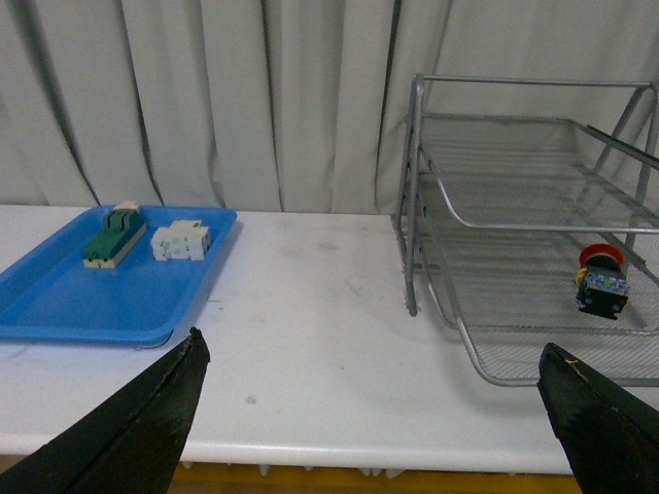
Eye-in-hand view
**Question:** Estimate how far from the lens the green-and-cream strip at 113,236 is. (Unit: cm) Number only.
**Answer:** 62.4

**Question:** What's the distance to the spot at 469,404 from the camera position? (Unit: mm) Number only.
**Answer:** 399

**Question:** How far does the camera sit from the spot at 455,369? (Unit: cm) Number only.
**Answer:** 43.9

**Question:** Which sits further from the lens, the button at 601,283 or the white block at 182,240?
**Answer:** white block

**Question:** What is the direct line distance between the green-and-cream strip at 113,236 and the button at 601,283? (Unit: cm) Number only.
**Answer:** 63.2

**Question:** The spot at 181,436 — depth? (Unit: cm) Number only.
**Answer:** 8.8

